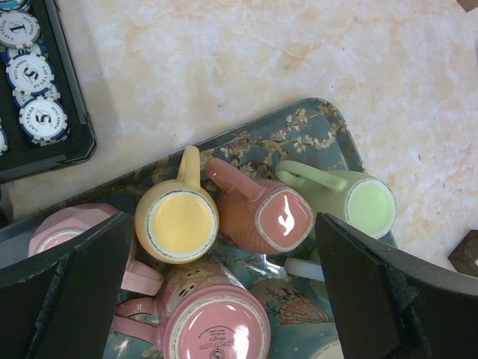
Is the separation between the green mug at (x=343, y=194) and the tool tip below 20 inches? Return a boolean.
true

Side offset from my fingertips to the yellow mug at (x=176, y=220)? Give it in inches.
1.4 left

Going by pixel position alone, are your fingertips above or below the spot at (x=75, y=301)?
above

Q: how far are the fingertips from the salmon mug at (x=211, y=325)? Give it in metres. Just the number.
0.135

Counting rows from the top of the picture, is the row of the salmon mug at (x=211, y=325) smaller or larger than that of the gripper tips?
larger

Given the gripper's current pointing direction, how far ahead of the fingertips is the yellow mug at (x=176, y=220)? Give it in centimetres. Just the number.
5.8

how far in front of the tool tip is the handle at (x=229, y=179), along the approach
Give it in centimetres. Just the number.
11.0

